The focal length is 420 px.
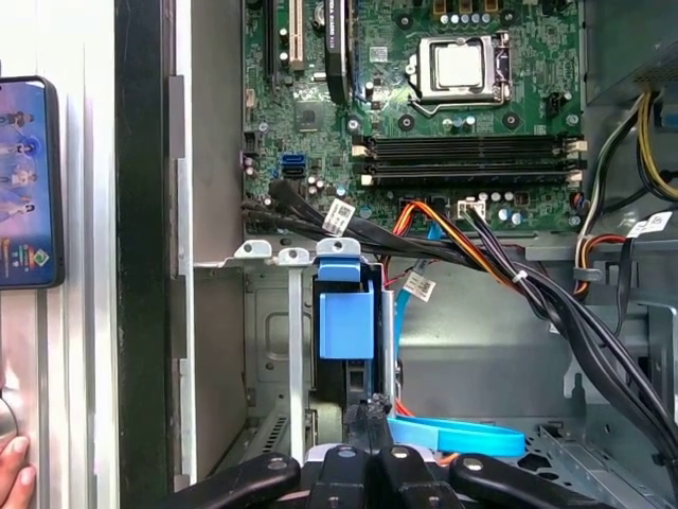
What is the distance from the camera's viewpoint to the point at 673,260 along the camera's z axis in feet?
0.696

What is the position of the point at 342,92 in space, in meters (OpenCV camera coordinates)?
(0.002, -0.104, 0.261)

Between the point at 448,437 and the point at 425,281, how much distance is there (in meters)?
0.122

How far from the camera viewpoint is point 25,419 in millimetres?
341

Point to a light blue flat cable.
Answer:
[457,435]

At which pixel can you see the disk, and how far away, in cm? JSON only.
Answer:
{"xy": [348, 323], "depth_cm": 16.6}

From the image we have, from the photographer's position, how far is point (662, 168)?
0.306 metres

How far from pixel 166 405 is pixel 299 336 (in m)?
0.055

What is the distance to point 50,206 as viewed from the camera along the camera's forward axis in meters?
0.327

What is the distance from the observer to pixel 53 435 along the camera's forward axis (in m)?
0.340

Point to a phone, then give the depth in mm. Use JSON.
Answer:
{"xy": [27, 179], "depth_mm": 327}

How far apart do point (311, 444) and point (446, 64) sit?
268 mm

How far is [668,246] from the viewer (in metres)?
0.213

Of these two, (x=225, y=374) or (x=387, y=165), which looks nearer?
(x=225, y=374)

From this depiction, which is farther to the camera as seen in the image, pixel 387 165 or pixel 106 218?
pixel 106 218

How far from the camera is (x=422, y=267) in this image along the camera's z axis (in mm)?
267

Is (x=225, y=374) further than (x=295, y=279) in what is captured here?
Yes

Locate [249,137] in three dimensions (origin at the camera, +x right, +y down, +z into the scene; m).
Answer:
(-0.066, -0.090, 0.310)

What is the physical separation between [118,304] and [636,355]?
1.124 ft

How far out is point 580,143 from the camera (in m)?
0.282
